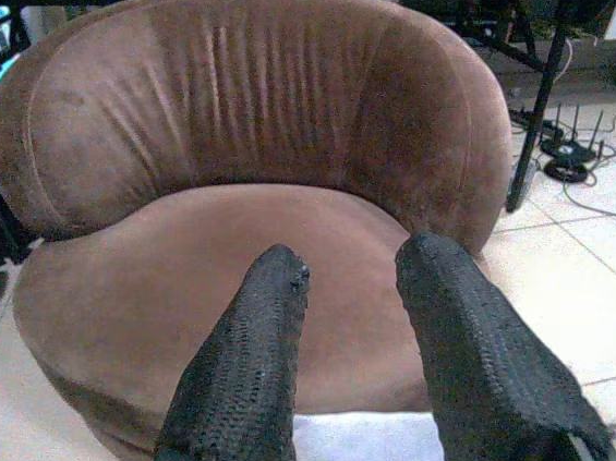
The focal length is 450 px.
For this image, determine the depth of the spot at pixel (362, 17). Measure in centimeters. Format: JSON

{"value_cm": 85}

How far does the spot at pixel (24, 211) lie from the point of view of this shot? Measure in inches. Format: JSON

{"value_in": 30}

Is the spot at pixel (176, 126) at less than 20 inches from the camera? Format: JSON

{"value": false}

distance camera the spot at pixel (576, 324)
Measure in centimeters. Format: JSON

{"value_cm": 113}

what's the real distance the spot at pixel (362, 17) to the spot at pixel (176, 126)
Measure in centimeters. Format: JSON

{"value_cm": 42}

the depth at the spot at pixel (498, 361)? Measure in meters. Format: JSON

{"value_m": 0.06}

